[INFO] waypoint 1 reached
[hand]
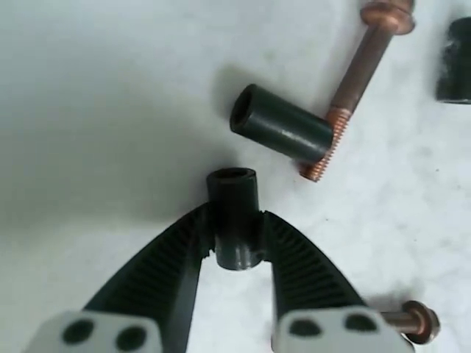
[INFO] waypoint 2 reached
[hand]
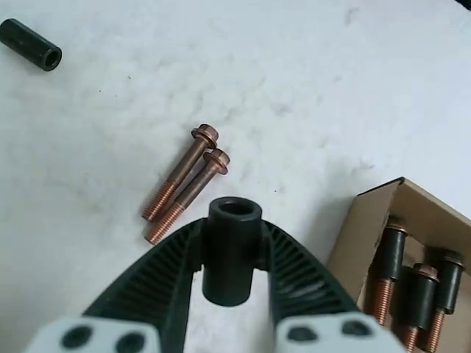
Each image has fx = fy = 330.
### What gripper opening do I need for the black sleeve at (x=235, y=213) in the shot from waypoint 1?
18 mm

